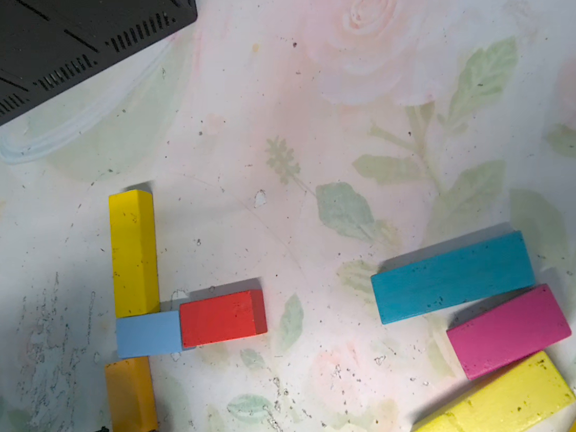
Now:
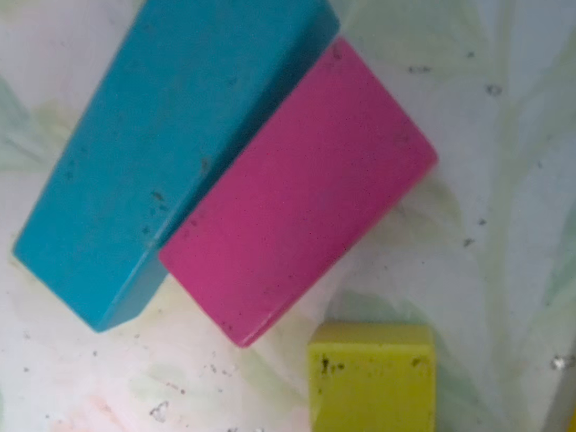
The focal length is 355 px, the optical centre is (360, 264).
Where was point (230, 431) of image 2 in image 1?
[411, 379]
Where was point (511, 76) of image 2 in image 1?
out of view
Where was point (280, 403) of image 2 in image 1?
[441, 373]
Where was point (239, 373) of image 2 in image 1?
[426, 353]
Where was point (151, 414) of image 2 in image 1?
[375, 360]
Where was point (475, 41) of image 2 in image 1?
[566, 254]
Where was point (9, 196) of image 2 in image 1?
[349, 247]
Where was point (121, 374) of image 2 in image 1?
[368, 337]
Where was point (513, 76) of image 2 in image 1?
out of view
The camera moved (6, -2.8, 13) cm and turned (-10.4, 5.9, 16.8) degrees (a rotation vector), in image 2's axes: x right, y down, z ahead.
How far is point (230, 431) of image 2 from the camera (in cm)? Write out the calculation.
In image 1: (411, 379)
Lens distortion: small, but non-square pixels can throw off triangulation
Depth by eye: about 10.5 cm
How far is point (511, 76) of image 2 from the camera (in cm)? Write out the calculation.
In image 1: out of view, so can't triangulate
Depth by eye: about 7.5 cm
